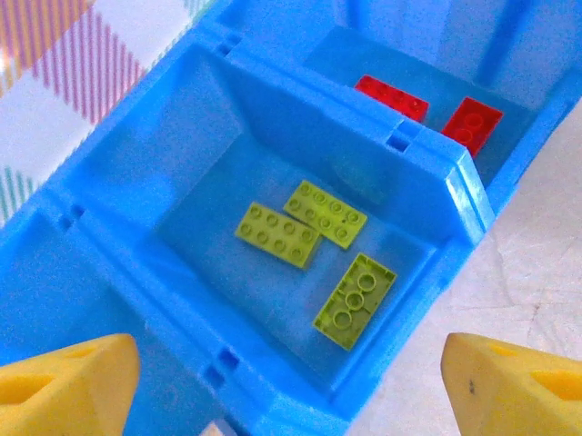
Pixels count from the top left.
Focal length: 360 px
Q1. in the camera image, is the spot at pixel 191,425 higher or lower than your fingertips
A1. lower

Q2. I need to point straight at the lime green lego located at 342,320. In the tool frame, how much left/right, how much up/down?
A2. right: 40mm, down: 105mm

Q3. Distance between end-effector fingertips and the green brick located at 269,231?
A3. 197mm

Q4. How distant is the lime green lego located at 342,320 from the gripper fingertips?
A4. 172mm

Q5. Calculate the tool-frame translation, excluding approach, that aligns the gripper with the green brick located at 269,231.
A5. left: 13mm, down: 63mm

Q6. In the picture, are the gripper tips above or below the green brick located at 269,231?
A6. below

